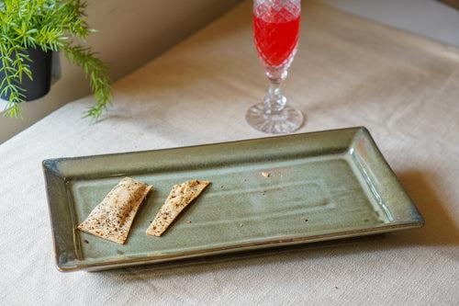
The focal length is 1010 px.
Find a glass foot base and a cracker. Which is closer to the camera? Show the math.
Glass foot base: pixel (274, 120), depth ≈ 109.2 cm
Cracker: pixel (117, 211), depth ≈ 91.8 cm
Comparison: 91.8 < 109.2
Answer: cracker
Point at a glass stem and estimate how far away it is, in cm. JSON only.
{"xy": [274, 94], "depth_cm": 109.9}
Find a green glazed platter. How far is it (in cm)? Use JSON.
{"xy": [233, 197], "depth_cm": 95.5}
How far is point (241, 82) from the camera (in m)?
1.156
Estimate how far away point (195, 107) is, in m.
1.110
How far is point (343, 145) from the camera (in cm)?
101.5
